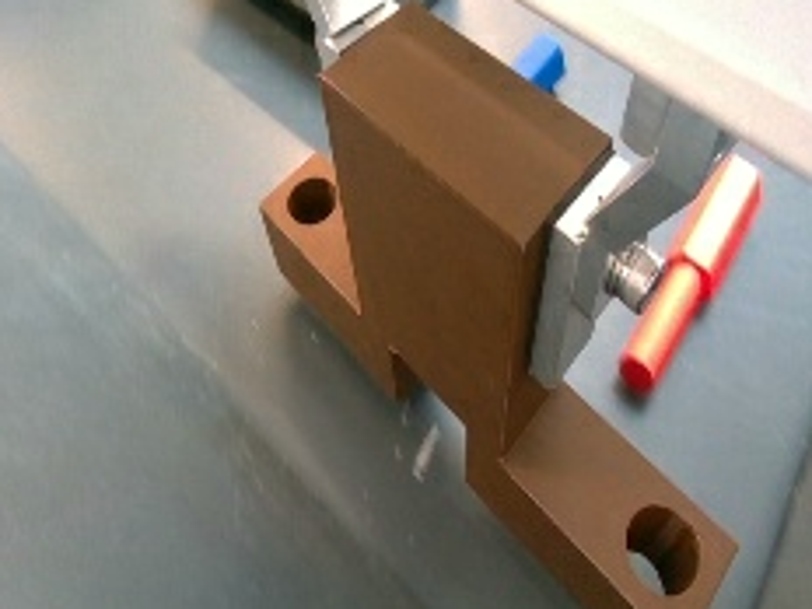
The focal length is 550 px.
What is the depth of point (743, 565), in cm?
19.5
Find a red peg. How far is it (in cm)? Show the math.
Location: (715, 225)
Endpoints: (634, 389), (748, 161)
Size in the image = sqrt((748 - 634)^2 + (389 - 161)^2) = 255 px
Actual size: about 10.1 cm
Distance from the camera = focal length * actual size / size in the image = 550 * 10.1 / 255 = 21.8 cm
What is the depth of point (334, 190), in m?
0.215
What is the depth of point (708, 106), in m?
0.068
